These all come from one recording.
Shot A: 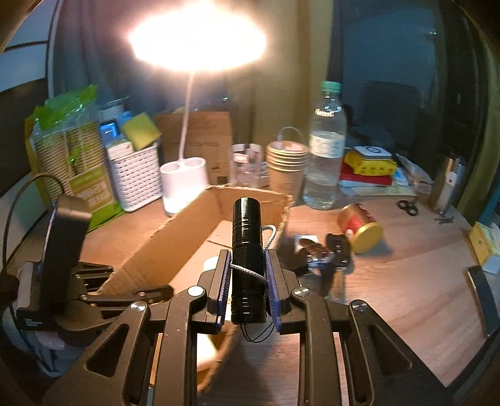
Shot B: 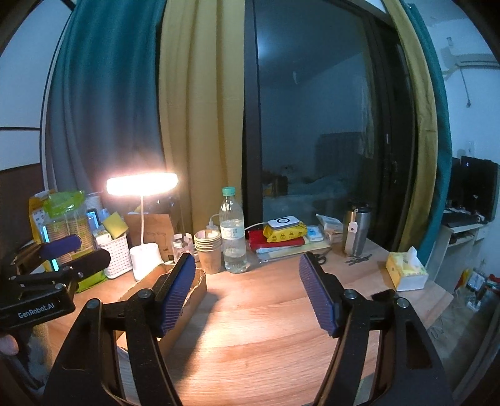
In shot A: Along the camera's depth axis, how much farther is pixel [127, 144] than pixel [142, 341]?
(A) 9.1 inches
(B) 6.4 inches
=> (A) 9.1 inches
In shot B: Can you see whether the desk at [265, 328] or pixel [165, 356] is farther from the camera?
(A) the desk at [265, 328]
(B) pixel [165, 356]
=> (A) the desk at [265, 328]
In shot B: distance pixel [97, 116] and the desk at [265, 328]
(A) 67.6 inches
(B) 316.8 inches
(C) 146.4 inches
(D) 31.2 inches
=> (D) 31.2 inches
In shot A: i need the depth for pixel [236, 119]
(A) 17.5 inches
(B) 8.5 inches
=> (A) 17.5 inches
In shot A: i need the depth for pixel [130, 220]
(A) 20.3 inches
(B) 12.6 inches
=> (B) 12.6 inches
